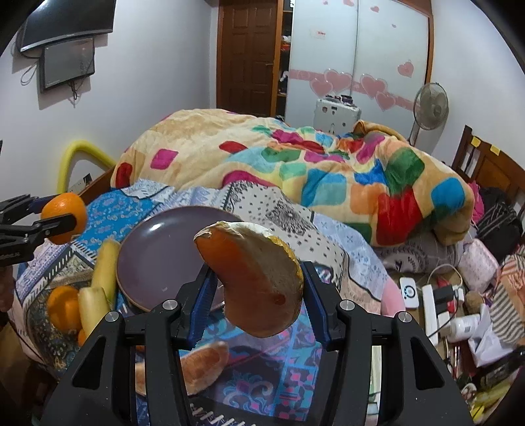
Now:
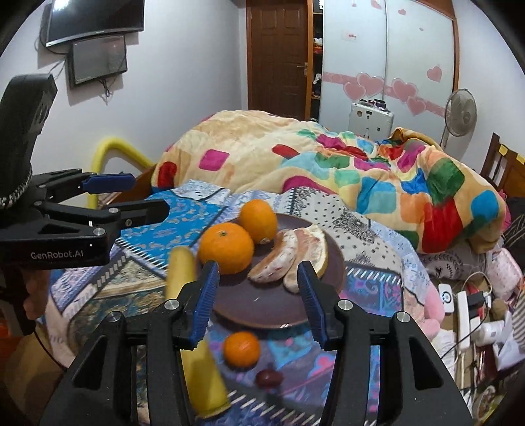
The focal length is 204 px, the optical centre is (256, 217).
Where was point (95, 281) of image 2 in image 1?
[47, 274]
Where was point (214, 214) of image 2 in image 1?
[148, 210]
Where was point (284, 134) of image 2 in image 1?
[237, 131]
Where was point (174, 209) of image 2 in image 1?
[115, 207]
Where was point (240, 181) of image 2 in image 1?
[185, 178]
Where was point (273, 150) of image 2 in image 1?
[220, 146]
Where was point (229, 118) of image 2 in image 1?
[184, 117]
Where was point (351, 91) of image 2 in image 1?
[318, 88]
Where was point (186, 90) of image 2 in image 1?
[153, 90]
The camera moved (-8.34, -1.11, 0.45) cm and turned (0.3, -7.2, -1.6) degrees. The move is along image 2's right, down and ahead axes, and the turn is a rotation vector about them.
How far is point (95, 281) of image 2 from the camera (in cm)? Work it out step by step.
Same point in image 1: (47, 274)
Lens distortion: too large to triangulate
Depth by eye ≈ 23.3 cm
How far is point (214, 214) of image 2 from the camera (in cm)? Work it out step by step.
Same point in image 1: (148, 210)
Lens distortion: too large to triangulate
Depth by eye ≈ 36.5 cm
